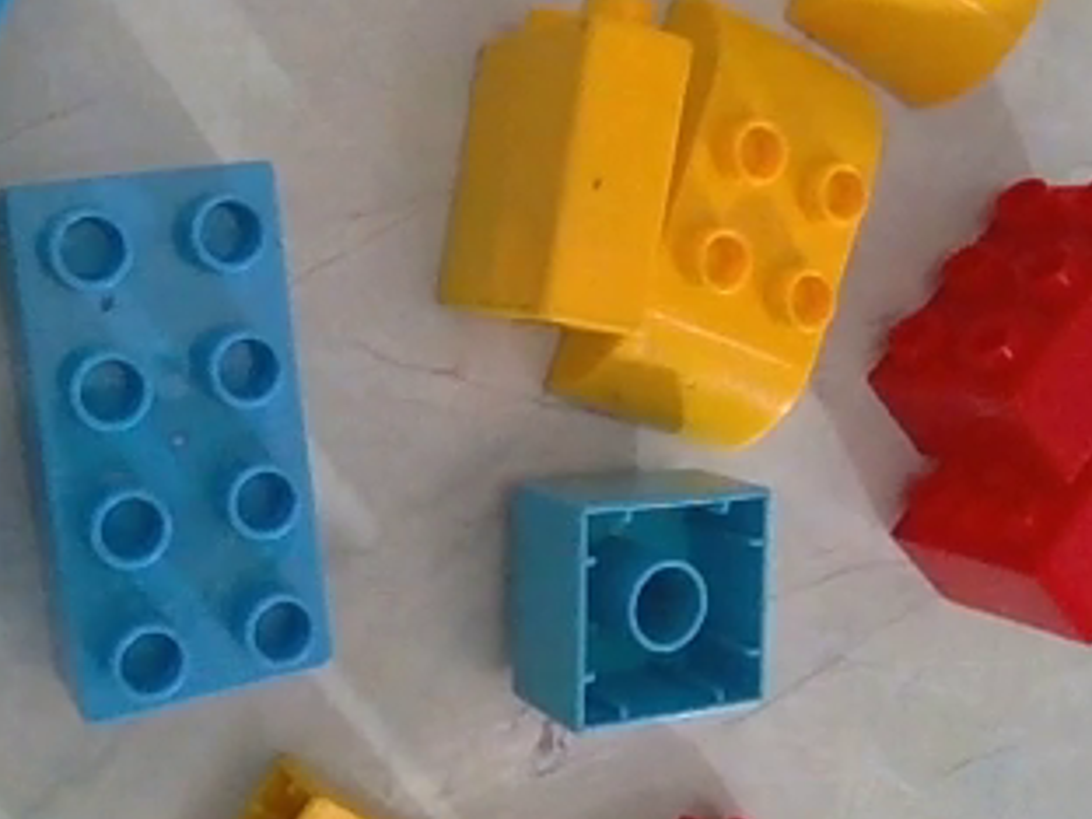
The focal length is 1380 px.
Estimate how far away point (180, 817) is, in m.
0.186
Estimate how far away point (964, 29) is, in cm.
21.3
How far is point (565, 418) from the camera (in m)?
0.207
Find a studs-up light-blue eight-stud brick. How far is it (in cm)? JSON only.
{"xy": [145, 281], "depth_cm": 15.9}
